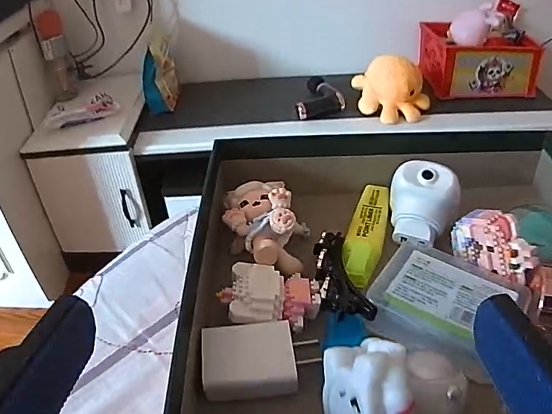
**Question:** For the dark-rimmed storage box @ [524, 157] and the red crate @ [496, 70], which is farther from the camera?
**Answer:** The red crate.

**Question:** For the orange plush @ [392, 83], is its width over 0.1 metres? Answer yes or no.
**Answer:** Yes.

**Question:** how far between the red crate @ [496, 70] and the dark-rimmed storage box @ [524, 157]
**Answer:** About 0.945 metres, straight-line.

